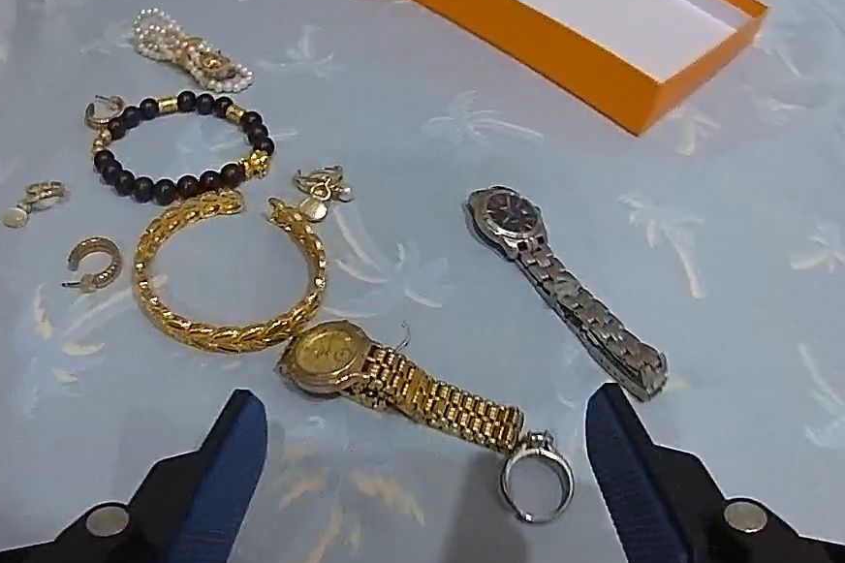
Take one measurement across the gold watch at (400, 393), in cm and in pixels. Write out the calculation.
Actual span: about 8.7 cm
Endpoints: (297, 333), (572, 494)
Span in pixels = sqrt((572 - 297)^2 + (494 - 333)^2) = 319 px
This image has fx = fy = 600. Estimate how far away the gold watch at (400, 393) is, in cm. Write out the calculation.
Depth = focal length * actual span / span in pixels = 600 * 8.7 / 319 = 16.4 cm
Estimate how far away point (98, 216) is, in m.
0.182
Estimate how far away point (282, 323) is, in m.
0.163
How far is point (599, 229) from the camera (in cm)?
22.2
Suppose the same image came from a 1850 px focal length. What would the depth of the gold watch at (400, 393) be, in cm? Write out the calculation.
Depth = focal length * actual span / span in pixels = 1850 * 8.7 / 319 = 50.5 cm
